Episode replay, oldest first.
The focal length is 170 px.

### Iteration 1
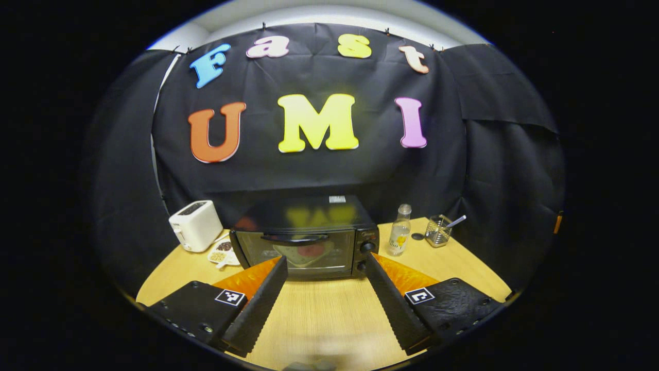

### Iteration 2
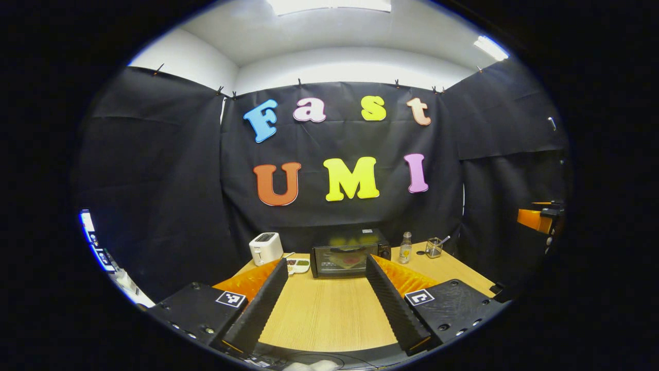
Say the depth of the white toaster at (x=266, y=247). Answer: I'd say 72.7cm.
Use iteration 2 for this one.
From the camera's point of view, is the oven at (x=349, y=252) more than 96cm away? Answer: no
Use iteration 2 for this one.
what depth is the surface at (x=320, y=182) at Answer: It's 102.0cm away.
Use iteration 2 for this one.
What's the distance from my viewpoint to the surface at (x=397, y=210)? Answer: Close to 98.9cm.
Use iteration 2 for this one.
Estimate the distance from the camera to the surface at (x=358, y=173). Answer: About 102.0cm from the camera.
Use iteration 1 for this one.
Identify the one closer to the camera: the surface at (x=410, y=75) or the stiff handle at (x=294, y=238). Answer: The stiff handle at (x=294, y=238) sits closer.
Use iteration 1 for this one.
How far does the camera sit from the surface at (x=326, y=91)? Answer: Maybe 61.0cm.
